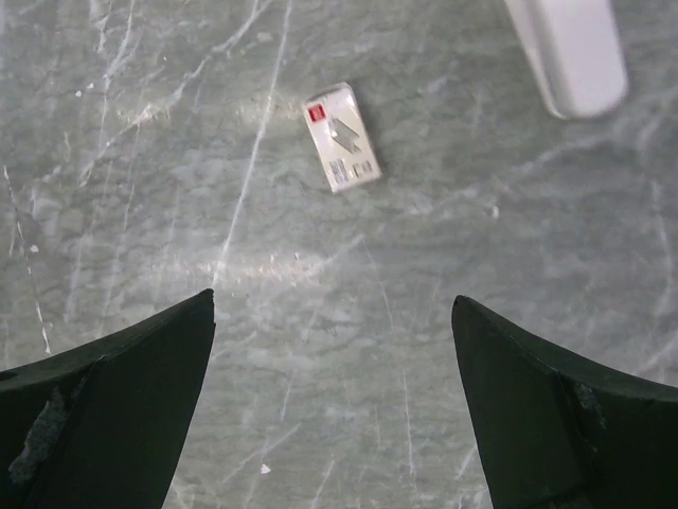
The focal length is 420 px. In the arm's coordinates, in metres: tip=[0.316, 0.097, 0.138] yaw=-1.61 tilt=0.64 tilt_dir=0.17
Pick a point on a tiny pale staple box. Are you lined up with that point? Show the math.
Tiny pale staple box: at (333, 117)
Where the gripper would land if lowered straight down: (371, 232)
Gap right in the image ≈ -0.021 m
Gap up in the image ≈ 0.071 m
Image right, in the arm's axes = (cos(yaw), sin(yaw)) = (cos(-1.61), sin(-1.61)) = (-0.039, -0.999)
Image up, in the arm's axes = (-sin(yaw), cos(yaw)) = (0.999, -0.039)
Move = gap right * image right + gap up * image up = -0.021 * (-0.039, -0.999) + 0.071 * (0.999, -0.039) = (0.072, 0.018) m
Goal = tip + move = (0.316, 0.097) + (0.072, 0.018) = (0.388, 0.115) m
Length of the move = sqrt(0.072^2 + 0.018^2) = 0.074 m
Lined up (within 0.02 m)? 0.074 >= 0.02, so no
